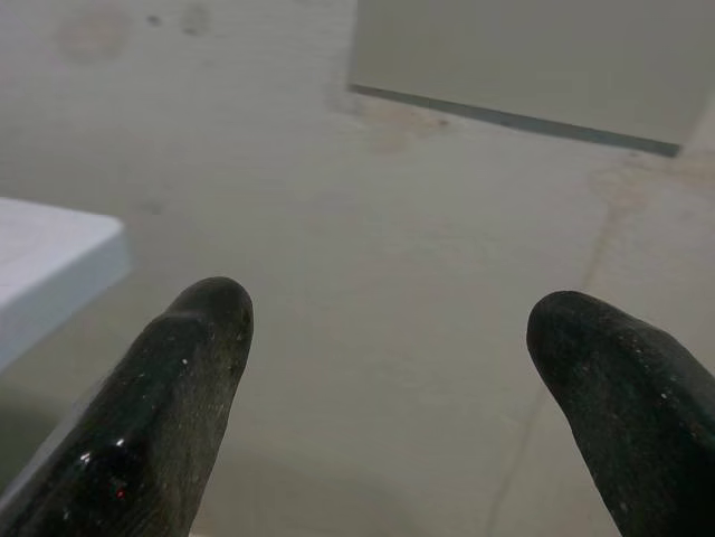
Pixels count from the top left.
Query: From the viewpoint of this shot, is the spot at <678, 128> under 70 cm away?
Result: Yep
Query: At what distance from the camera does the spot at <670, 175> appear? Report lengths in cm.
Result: Around 37.6 cm.
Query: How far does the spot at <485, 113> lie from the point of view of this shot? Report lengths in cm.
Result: The spot at <485, 113> sits about 38.1 cm away.
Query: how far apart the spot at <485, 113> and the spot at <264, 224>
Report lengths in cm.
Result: Straight line: 24.7 cm.
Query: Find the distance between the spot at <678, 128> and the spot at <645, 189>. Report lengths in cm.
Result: I'd say 5.3 cm.
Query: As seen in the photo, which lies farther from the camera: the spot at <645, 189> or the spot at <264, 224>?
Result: The more distant is the spot at <264, 224>.
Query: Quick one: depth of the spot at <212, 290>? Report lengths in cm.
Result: That's 9.2 cm.
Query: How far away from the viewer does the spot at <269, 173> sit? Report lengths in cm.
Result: I'd say 45.1 cm.
